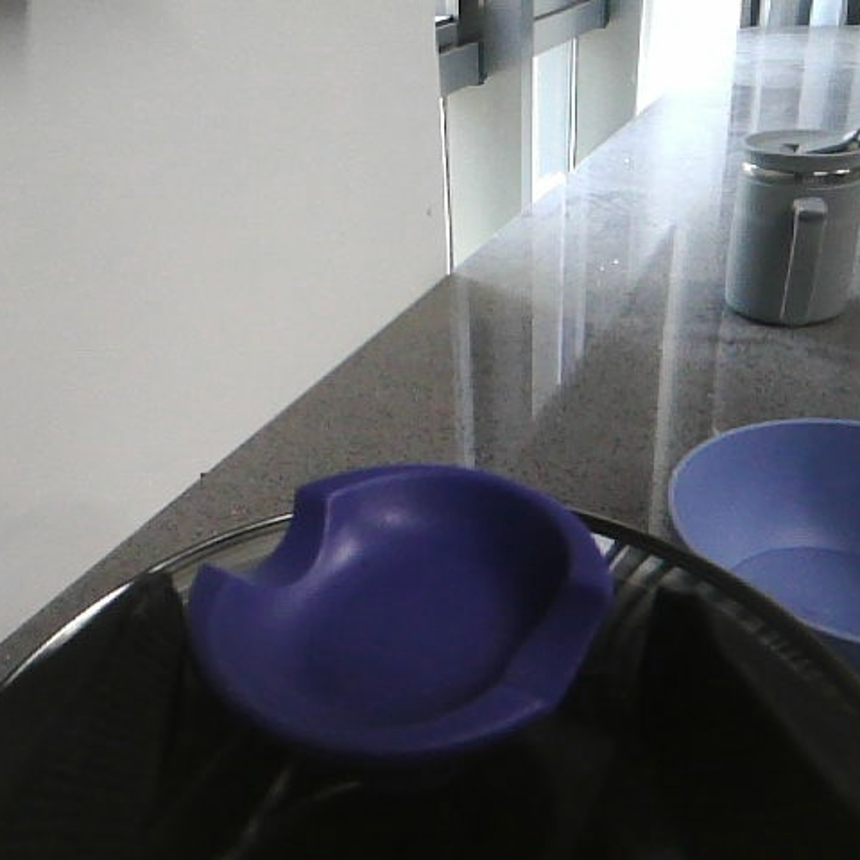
> Work out how far the handle is from the camera's viewpoint.
A. 23.2 in B. 56.7 in C. 36.3 in
A. 23.2 in
> Work out how far the grey canister is from the camera's viewpoint.
A. 38.4 in B. 14.9 in C. 23.9 in
C. 23.9 in
> how big is the grey canister lengthwise
A. 5.6 in B. 2.7 in
A. 5.6 in
